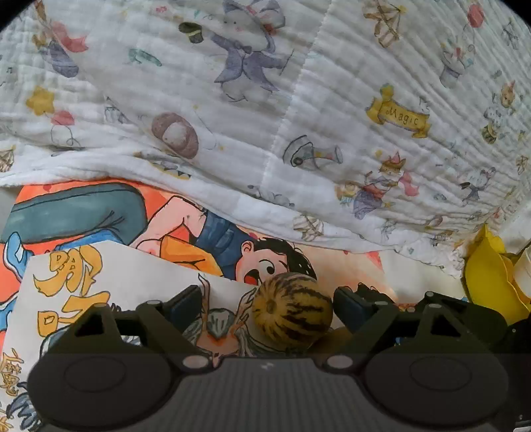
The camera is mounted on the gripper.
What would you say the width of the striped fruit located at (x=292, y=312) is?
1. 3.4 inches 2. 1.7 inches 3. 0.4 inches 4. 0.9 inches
2
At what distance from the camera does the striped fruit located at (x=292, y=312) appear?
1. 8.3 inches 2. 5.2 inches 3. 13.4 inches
2
